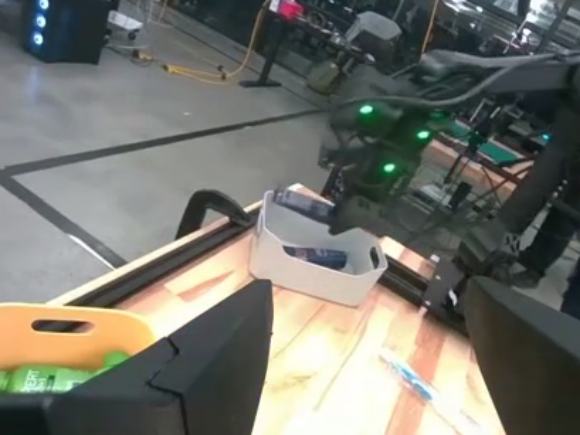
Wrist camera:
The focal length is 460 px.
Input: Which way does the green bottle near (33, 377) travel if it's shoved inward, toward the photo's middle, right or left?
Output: right
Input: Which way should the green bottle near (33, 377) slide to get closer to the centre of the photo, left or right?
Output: right
